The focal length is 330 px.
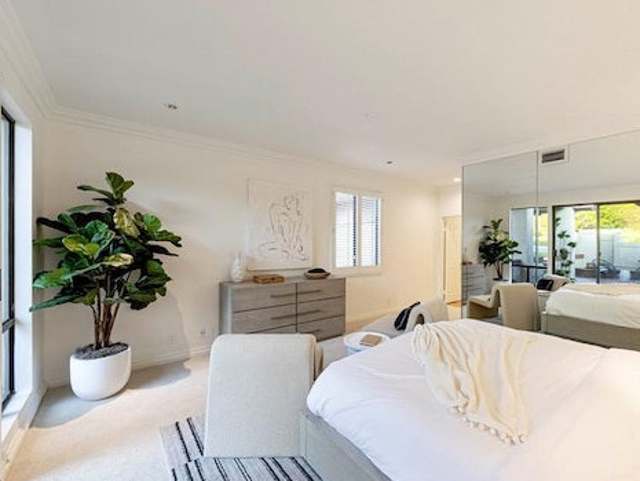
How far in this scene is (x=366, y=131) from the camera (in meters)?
3.58

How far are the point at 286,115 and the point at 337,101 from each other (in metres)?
0.58

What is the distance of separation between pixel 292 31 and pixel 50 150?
2.72 m

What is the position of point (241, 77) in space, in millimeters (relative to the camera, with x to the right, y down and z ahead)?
(-550, -1187, 2606)

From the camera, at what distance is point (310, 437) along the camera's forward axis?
1.82 m

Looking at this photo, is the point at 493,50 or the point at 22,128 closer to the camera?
the point at 493,50

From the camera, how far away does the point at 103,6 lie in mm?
1957

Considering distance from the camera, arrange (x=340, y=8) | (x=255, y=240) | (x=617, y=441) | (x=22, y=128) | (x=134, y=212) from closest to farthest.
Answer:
(x=617, y=441) < (x=340, y=8) < (x=22, y=128) < (x=134, y=212) < (x=255, y=240)

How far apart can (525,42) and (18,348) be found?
163 inches

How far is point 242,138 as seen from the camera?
4.01 metres

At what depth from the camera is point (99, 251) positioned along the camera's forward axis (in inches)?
112

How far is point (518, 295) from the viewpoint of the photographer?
3.89 meters

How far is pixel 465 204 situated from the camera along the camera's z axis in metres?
4.64

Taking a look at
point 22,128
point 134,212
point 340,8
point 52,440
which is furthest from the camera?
point 134,212

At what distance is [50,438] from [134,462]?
75 cm

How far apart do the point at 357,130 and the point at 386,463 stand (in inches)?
122

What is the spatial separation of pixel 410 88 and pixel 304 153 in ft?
6.95

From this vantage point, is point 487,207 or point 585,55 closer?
point 585,55

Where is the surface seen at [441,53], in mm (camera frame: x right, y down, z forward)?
(794, -1191, 2114)

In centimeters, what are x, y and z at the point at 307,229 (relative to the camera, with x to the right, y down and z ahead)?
(-13, -14, 480)

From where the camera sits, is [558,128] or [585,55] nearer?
[585,55]

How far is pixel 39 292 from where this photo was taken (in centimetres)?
310

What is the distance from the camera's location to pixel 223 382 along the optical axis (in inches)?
80.7
